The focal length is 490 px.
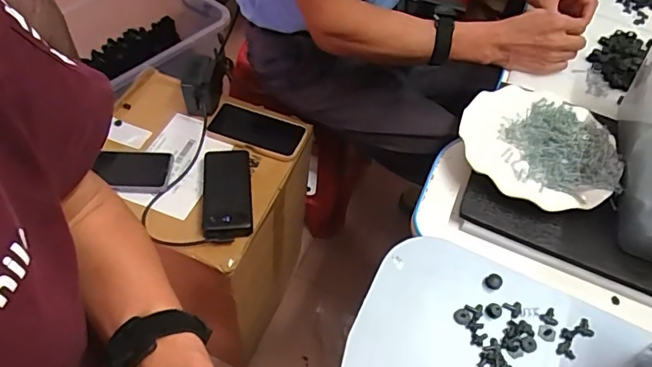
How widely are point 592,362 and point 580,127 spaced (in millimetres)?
301

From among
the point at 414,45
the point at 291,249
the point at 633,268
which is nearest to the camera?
the point at 633,268

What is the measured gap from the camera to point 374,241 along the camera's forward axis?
4.111 ft

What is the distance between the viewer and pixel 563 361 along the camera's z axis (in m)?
0.393

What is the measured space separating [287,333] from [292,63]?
61.1 cm

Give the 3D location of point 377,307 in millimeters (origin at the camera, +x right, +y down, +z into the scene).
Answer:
(43, 104, 410)

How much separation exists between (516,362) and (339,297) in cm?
76.9

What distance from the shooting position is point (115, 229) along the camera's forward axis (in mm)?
350

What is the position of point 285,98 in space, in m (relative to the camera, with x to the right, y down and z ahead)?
(-0.070, -0.148, 0.851)

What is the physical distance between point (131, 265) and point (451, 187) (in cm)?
37.2

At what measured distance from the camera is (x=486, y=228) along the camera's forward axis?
1.728 ft

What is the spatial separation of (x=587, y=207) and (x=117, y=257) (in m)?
0.466

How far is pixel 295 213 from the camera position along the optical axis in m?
1.102

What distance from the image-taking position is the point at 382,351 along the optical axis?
1.287 feet

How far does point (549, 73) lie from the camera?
0.698 m

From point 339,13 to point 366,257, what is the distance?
28.15 inches

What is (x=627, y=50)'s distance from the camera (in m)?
0.726

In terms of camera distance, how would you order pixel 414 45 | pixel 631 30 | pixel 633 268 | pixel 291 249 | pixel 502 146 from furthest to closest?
pixel 291 249 > pixel 631 30 > pixel 414 45 > pixel 502 146 > pixel 633 268

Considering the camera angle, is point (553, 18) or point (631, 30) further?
point (631, 30)

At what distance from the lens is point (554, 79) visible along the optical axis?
698mm

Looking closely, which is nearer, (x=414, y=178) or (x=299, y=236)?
(x=414, y=178)

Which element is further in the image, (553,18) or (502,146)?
(553,18)

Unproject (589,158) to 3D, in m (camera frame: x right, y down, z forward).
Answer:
(0.299, -0.028, 0.556)
